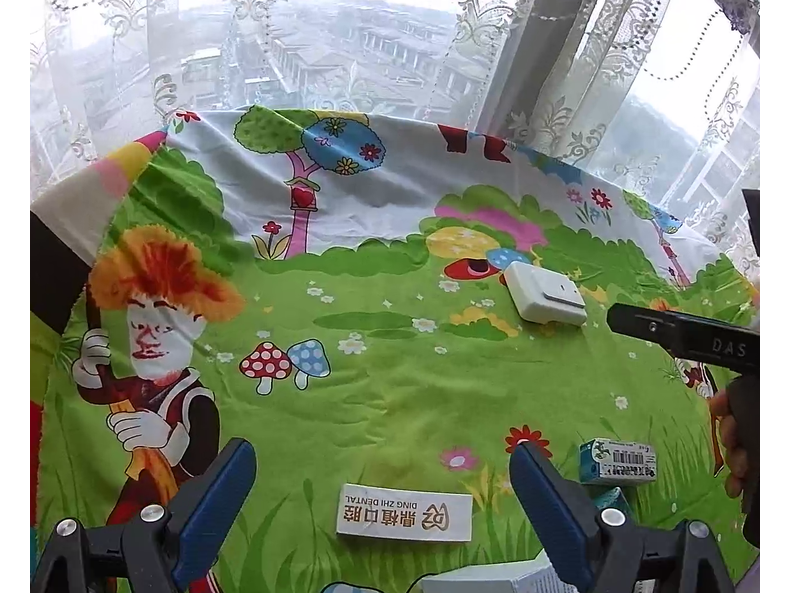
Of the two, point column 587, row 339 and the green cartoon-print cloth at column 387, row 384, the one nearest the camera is the green cartoon-print cloth at column 387, row 384.
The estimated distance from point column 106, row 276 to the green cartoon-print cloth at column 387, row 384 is 20 cm.
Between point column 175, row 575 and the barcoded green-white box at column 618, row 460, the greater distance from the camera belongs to the barcoded green-white box at column 618, row 460.
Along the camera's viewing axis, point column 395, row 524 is 16 cm out.
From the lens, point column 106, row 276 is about 16 cm away.
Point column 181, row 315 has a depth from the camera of 22 cm.
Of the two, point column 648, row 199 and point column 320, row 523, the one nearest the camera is point column 320, row 523.
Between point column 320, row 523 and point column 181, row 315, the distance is 17 cm.
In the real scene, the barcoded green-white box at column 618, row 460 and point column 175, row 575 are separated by 28 cm, point to point.
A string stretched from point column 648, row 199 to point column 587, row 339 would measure 41 cm.
